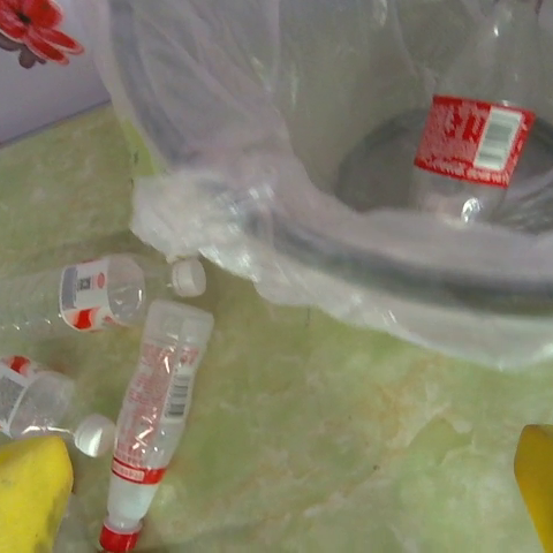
1. Would a gripper starting at the right edge of the image have more or less risk of hitting the red-labelled bottle located at (x=476, y=138) than one at the left edge?
More
2. Quick one, camera's view: which side of the red-capped bottle located at (x=153, y=403) is farther from the gripper, right or left?
Left
3. Would a leftward swipe starting at the red-capped bottle located at (x=153, y=403), as seen by the camera, head toward the red-labelled bottle located at (x=476, y=138)?
No
